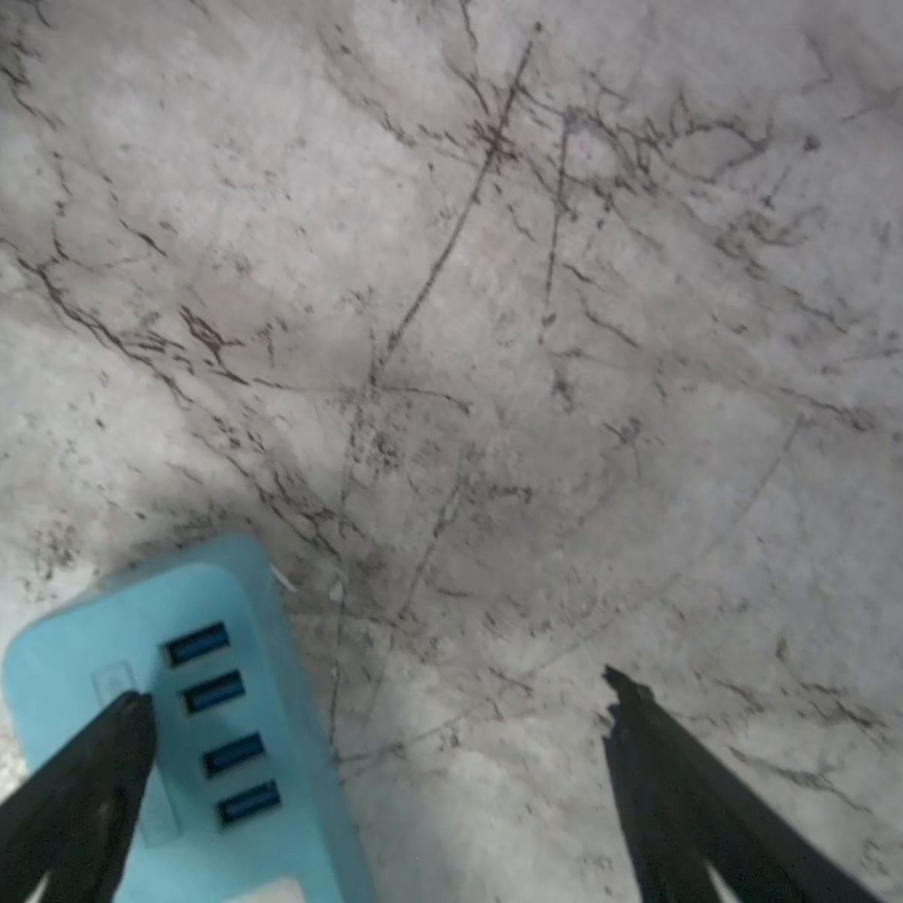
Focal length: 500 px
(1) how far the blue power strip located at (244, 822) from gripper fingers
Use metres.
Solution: about 0.04 m
